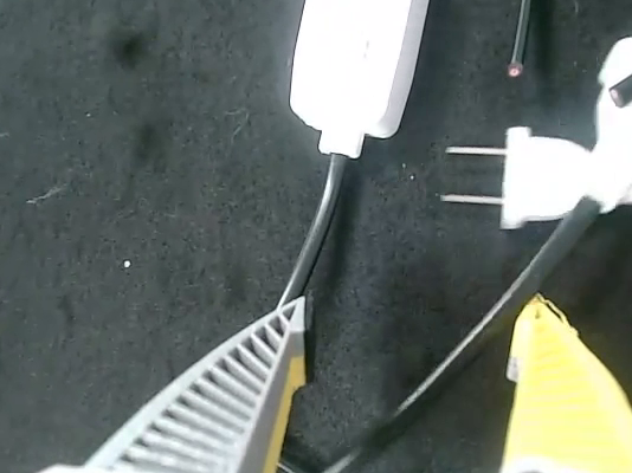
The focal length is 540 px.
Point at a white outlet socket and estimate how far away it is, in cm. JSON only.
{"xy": [361, 38], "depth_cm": 14.0}
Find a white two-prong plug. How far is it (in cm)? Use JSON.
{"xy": [553, 179], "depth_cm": 12.9}
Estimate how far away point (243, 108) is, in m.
0.171
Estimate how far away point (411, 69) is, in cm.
14.7
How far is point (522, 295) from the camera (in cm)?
12.5
